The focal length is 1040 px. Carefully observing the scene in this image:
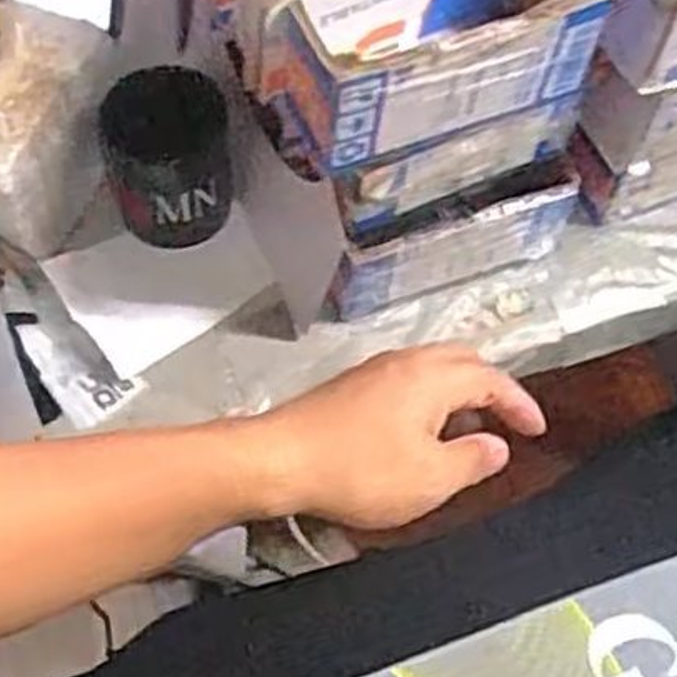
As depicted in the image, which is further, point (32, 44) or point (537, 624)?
point (32, 44)

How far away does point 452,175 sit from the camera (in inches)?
24.44

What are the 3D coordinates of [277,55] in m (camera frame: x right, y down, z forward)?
(-0.032, -0.148, 0.539)

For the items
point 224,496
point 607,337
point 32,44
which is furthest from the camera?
point 607,337

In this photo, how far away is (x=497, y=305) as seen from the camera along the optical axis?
0.701 meters

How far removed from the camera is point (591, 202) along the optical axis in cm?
72.1

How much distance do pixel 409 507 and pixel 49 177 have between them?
353mm

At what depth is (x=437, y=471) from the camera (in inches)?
17.89

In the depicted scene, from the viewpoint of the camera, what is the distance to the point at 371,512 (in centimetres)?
44.0

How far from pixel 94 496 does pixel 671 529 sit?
0.849 feet

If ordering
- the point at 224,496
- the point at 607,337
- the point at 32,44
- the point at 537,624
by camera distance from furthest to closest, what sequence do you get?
1. the point at 607,337
2. the point at 32,44
3. the point at 537,624
4. the point at 224,496

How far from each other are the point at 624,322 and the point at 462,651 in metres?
0.324

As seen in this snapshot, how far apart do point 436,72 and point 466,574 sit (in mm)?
233

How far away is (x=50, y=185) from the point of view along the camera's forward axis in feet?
2.197

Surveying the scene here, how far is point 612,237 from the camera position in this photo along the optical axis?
28.82 inches

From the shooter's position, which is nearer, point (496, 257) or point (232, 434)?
point (232, 434)

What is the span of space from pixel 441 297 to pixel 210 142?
0.184 metres

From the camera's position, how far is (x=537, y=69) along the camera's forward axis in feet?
1.765

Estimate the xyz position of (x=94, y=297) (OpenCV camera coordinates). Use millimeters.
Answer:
(-162, -27, 678)

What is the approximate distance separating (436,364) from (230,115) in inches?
10.46

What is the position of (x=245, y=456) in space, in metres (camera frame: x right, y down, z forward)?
(-0.038, 0.047, 0.423)

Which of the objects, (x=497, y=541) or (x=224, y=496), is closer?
(x=224, y=496)

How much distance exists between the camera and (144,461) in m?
0.415
